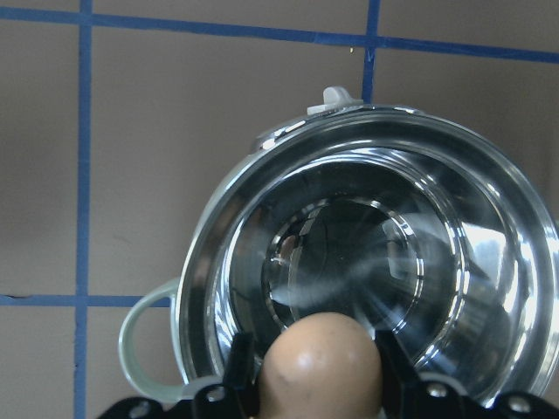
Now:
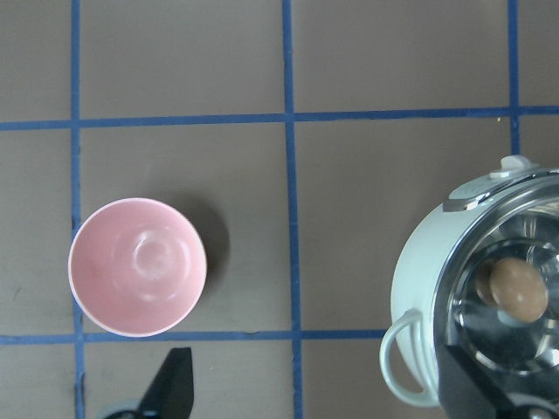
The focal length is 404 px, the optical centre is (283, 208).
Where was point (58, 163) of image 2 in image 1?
out of view
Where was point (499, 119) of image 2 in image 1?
[352, 49]
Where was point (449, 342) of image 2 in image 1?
[210, 322]
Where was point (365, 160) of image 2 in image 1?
[183, 85]
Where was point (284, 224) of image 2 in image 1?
[71, 160]
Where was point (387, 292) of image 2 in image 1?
hidden
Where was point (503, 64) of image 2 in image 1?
out of view
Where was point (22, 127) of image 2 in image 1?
out of view
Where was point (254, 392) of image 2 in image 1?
[24, 369]
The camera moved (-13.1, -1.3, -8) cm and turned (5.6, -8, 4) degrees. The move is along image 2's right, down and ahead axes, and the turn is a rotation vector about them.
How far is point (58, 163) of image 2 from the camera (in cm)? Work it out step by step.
In image 1: out of view, so can't triangulate
Depth ≈ 45.2 cm
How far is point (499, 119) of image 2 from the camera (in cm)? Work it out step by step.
In image 1: (352, 49)
Lens distortion: small
Without the rotation = (352, 49) rotated by (-5.6, 8, -4) degrees = (398, 83)
Shift in x = 398 − 499 = -101 px
Pixels from centre = 398 − 283 = 115 px
Depth = (focal length × move right − pixels from centre × move ahead) / shift = (404 × (-13.1) − 115 × (-8)) / (-101) = (-5292.4 − (-920)) / (-101) = -4372.4 / (-101) = 43.3 cm
